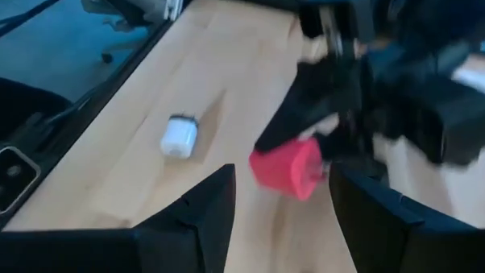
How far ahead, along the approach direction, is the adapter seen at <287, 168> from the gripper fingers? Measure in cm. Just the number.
4.8
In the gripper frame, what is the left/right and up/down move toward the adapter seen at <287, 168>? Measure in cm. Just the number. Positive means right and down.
[0.4, 2.5]
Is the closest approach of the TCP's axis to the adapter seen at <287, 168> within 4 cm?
Yes.
